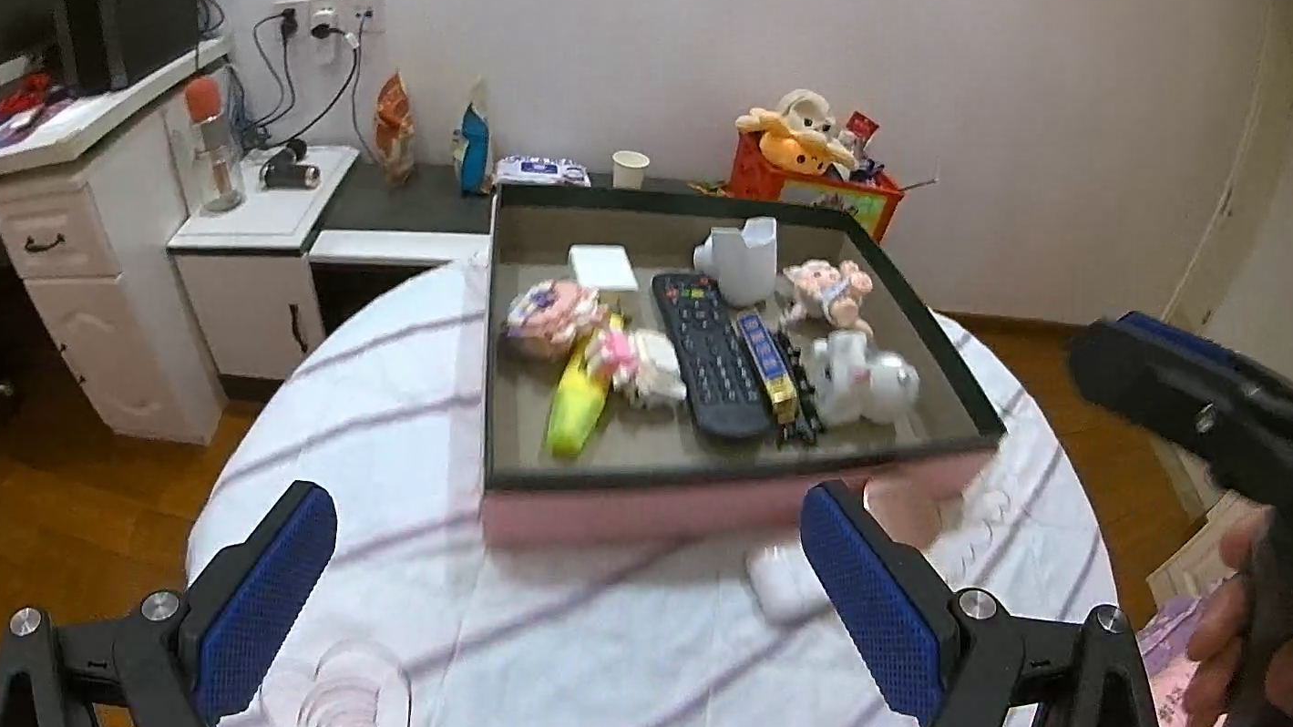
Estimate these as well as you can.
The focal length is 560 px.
(1) A horizontal scan of the image sees the pastel block toy before the blue-and-gold pack. At which edge, right or left, does the scan finish?
Solution: Right.
(2) Reading the picture like a line of English text, which of the pastel block toy or the blue-and-gold pack would you reach first?
Solution: The pastel block toy.
